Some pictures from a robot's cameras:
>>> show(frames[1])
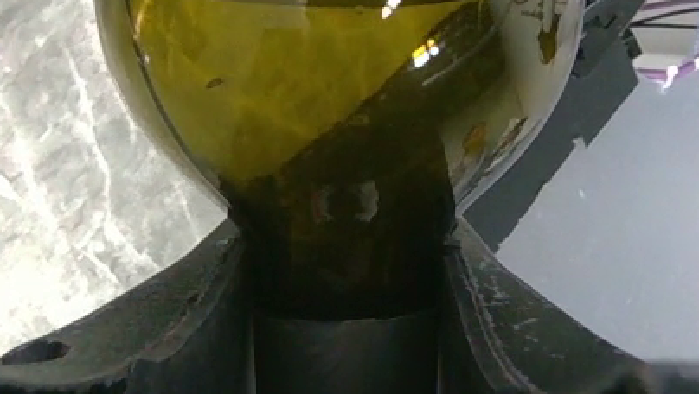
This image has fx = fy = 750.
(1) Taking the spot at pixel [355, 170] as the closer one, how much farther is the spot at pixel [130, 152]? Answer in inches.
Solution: About 9.3 inches.
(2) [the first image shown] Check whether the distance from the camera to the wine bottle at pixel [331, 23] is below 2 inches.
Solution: nope
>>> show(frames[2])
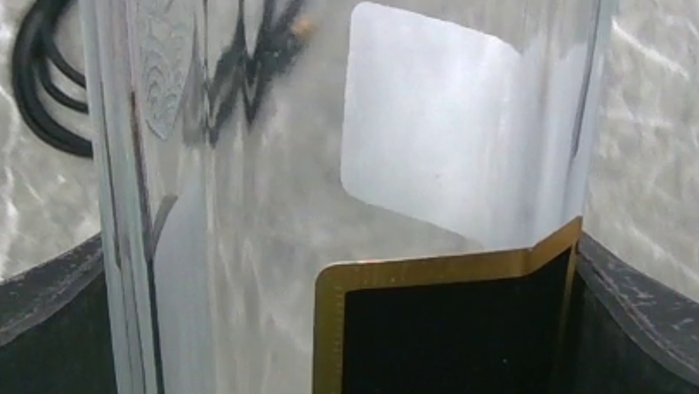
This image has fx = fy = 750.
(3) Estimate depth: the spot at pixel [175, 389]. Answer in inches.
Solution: 4.1 inches, roughly.
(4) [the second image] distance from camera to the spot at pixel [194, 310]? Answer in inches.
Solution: That's 3.9 inches.
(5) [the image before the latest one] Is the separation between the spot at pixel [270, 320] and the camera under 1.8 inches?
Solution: nope
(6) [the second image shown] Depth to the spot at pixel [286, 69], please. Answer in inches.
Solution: It's roughly 3.2 inches from the lens.
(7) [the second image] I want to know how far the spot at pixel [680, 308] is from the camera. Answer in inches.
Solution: I'd say 3.6 inches.
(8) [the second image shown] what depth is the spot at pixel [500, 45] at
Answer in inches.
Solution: 3.2 inches from the camera.
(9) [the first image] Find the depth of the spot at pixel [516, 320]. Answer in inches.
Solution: 3.5 inches or so.
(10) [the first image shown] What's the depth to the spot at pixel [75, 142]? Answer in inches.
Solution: Its depth is about 12.5 inches.
